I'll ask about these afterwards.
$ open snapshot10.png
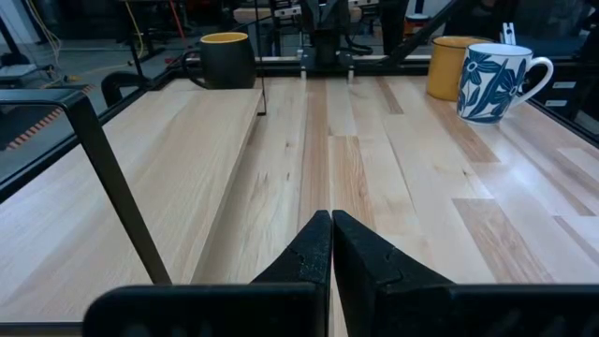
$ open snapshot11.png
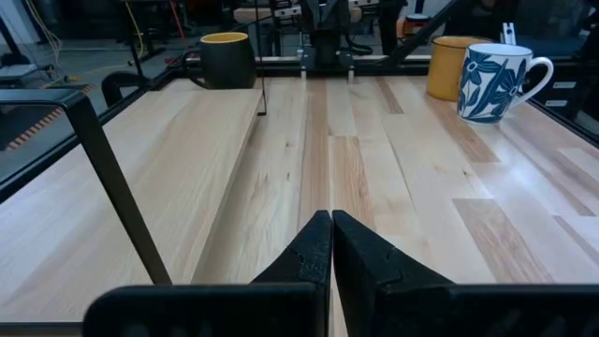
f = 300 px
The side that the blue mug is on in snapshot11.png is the right.
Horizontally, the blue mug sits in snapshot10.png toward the right.
